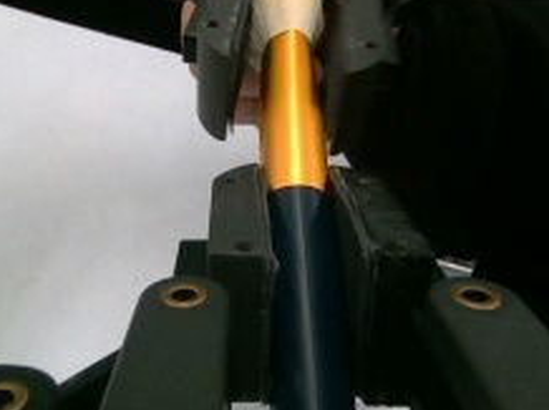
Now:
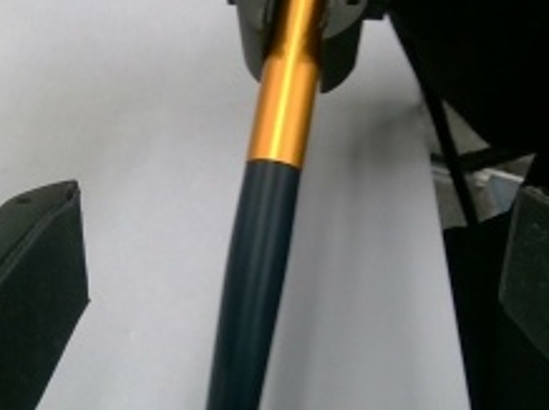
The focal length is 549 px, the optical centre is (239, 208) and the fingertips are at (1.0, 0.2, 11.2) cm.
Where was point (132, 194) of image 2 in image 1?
[92, 287]
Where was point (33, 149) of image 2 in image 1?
out of view
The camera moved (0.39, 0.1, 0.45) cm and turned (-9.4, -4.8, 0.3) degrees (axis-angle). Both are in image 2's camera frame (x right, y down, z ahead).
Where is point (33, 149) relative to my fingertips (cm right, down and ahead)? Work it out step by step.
Match in image 1: out of view, so can't triangulate
Estimated depth ≈ 28.5 cm
Right of the camera = (x - centre x) * depth / focal length = (33 - 239) * 28.5 / 549 = -10.7 cm
Down from the camera = (y - centre y) * depth / focal length = (149 - 208) * 28.5 / 549 = -3.1 cm
From the fingertips = (right, down, depth) - fingertips = (-10.7, -3.1, 28.5) - (1.0, 0.2, 11.2) = (-11.7, -3.3, 17.3) cm
Between the fingers? no
